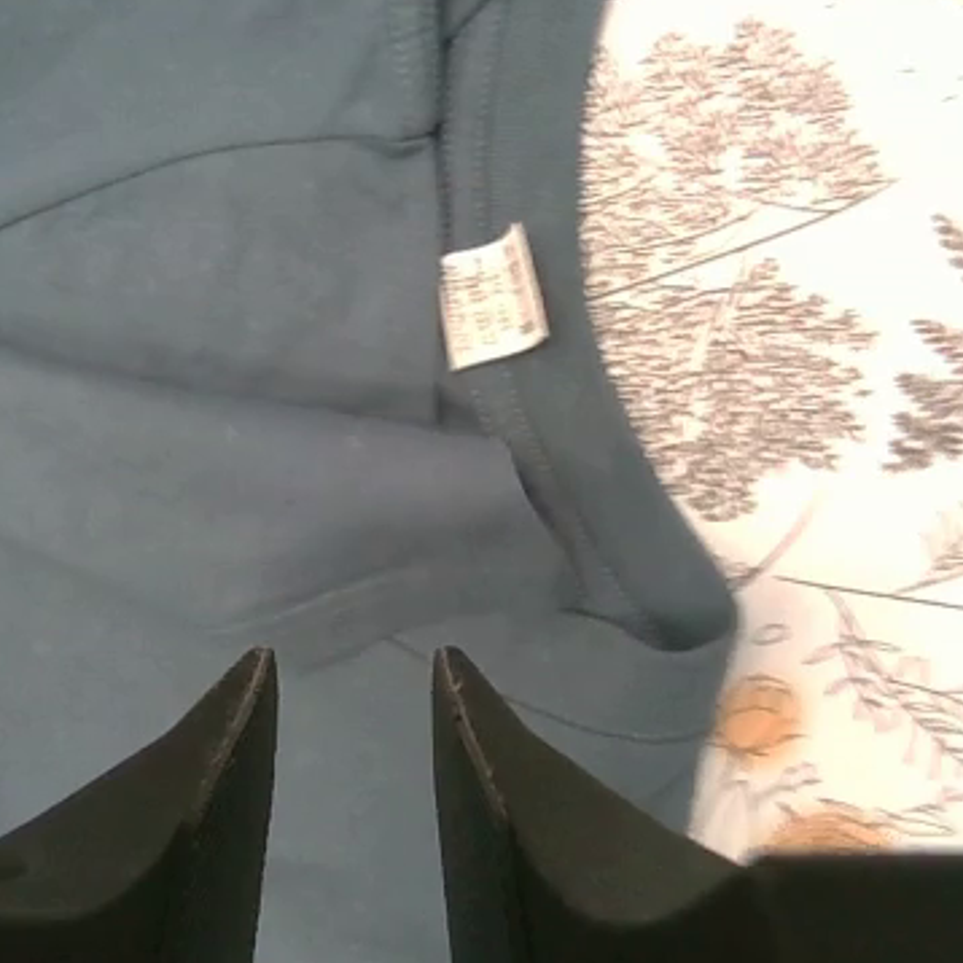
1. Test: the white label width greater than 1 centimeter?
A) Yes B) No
A)
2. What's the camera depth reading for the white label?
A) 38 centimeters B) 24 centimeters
B)
